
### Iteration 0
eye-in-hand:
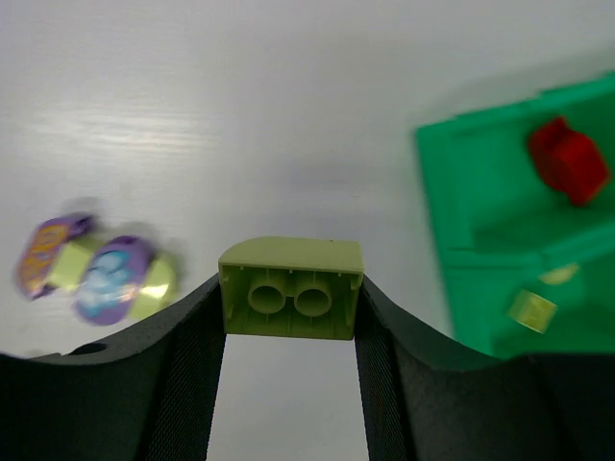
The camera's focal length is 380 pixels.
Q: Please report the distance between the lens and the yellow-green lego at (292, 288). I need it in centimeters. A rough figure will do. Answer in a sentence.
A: The yellow-green lego at (292, 288) lies at roughly 13 centimeters from the camera.
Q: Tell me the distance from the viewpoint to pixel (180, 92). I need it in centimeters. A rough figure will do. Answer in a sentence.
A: Seen from the camera, pixel (180, 92) lies at a depth of 29 centimeters.
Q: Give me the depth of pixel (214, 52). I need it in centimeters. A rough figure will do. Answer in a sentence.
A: The z-distance from the camera to pixel (214, 52) is 29 centimeters.

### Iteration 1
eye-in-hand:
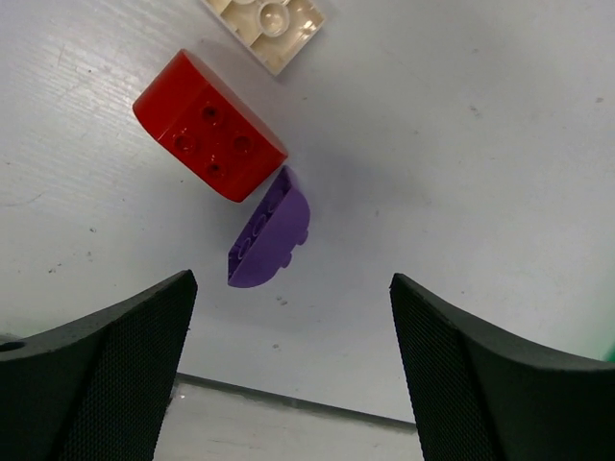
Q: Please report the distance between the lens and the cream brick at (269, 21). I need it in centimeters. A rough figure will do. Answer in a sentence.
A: From the viewpoint of this photo, the cream brick at (269, 21) is 15 centimeters away.

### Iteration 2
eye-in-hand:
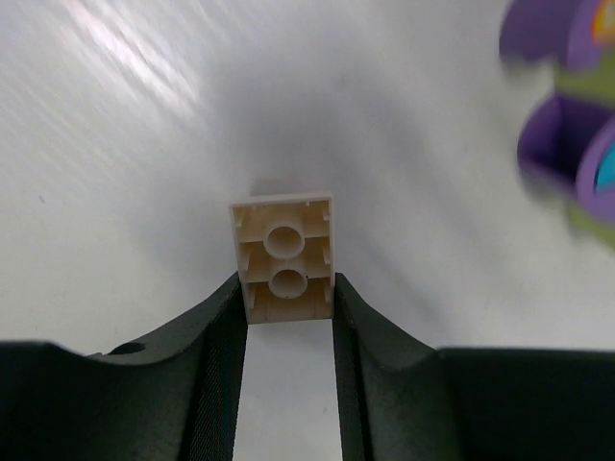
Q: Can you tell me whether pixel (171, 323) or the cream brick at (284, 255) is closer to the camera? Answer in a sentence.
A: Between pixel (171, 323) and the cream brick at (284, 255), the one more in the foreground is pixel (171, 323).
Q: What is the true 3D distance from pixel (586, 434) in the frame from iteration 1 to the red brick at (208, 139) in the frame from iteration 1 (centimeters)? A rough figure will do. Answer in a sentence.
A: As the crow flies, pixel (586, 434) in the frame from iteration 1 to the red brick at (208, 139) in the frame from iteration 1 is 14 centimeters.
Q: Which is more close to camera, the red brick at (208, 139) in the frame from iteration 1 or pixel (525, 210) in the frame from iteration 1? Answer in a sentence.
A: Looking at the red brick at (208, 139) in the frame from iteration 1 and pixel (525, 210) in the frame from iteration 1, the camera sits closer to the red brick at (208, 139) in the frame from iteration 1.
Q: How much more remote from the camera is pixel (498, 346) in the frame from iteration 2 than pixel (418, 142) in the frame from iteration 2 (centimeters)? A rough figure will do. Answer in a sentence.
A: The range offset of pixel (498, 346) in the frame from iteration 2 beyond pixel (418, 142) in the frame from iteration 2 is 6 centimeters.
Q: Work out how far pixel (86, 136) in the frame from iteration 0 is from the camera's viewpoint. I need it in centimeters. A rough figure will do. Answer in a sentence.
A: The distance between the lens and pixel (86, 136) in the frame from iteration 0 is 28 centimeters.
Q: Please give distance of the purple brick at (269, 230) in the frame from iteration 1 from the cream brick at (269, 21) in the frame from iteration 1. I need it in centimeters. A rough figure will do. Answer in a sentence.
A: The purple brick at (269, 230) in the frame from iteration 1 and the cream brick at (269, 21) in the frame from iteration 1 sit about 9 centimeters from each other.
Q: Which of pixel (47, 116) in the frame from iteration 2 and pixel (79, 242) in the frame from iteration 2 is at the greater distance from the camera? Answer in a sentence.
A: Checking pixel (47, 116) in the frame from iteration 2 against pixel (79, 242) in the frame from iteration 2, the farther from the camera turns out to be pixel (79, 242) in the frame from iteration 2.
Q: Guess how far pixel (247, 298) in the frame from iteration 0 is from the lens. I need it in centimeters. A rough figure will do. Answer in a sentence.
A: Looking through the camera, pixel (247, 298) in the frame from iteration 0 is about 14 centimeters away.
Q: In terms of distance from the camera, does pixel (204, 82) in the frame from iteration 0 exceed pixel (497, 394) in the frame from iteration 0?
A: yep
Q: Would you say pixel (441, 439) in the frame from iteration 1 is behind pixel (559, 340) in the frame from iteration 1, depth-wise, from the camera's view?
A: nope
